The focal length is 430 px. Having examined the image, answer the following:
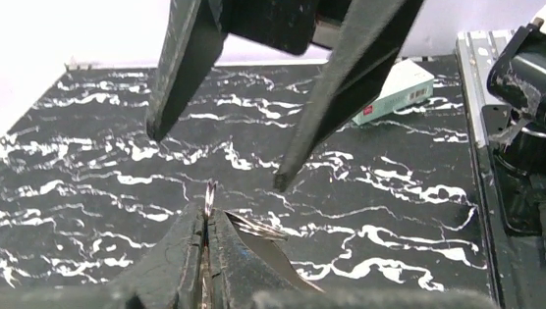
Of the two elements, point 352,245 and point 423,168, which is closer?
point 352,245

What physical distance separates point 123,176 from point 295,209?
0.792 ft

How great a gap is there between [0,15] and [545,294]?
0.84 meters

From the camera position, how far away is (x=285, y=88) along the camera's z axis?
0.67m

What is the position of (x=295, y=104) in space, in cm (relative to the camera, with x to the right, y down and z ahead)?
(3.0, -7.3, 63.3)

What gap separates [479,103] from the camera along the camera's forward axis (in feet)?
1.91

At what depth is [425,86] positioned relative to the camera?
1.943 feet

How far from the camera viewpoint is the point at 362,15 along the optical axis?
0.14m

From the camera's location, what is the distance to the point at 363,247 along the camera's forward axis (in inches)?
17.14

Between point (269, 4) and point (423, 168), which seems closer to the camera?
point (269, 4)

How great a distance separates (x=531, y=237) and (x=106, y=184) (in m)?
0.48

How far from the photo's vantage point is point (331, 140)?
1.849 ft

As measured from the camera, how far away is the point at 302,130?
144mm

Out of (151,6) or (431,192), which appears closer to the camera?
(431,192)

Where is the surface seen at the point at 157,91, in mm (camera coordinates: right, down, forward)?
(-41, -22, 147)

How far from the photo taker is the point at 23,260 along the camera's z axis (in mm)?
462

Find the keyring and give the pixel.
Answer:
[209, 196]

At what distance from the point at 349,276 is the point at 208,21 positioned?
1.038 feet
